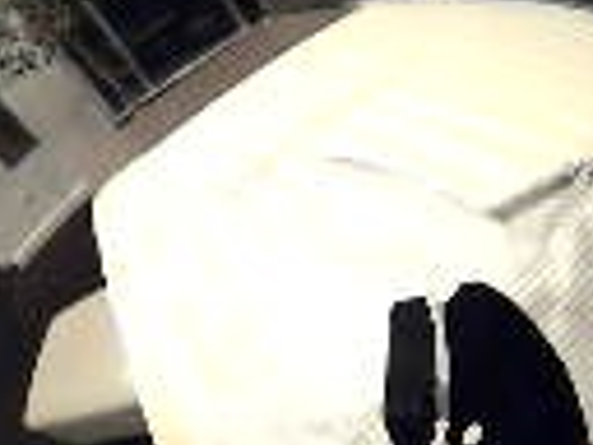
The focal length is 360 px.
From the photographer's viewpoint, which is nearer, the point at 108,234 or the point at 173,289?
the point at 173,289

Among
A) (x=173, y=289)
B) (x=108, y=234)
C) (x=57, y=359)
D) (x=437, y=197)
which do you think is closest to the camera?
(x=437, y=197)

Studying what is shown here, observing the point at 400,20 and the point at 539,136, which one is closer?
the point at 539,136

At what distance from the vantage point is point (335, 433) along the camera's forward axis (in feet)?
0.72

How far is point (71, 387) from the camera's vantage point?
2.778 feet

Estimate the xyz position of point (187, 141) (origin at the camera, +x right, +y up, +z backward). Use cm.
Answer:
(-22.9, 17.8, -74.9)

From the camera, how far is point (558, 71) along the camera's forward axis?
1.409 ft

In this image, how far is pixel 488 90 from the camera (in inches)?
17.90

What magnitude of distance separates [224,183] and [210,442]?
0.38 meters

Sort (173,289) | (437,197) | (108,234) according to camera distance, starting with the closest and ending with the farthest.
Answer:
(437,197)
(173,289)
(108,234)

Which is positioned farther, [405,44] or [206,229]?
[405,44]

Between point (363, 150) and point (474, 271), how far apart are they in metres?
0.28

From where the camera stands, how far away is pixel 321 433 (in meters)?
0.22

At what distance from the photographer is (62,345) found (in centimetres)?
99.9

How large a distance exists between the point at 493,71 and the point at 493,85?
0.04 metres

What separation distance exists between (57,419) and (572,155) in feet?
4.10

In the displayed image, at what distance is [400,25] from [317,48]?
198mm

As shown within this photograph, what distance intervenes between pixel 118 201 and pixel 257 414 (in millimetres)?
594

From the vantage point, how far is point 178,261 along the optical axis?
46.2cm

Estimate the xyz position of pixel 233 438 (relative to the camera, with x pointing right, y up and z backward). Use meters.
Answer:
(-0.049, -0.173, -0.254)

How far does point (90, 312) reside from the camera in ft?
3.47

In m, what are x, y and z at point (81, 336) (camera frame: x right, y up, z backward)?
(-0.692, -0.351, -0.994)

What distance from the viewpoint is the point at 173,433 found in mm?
282
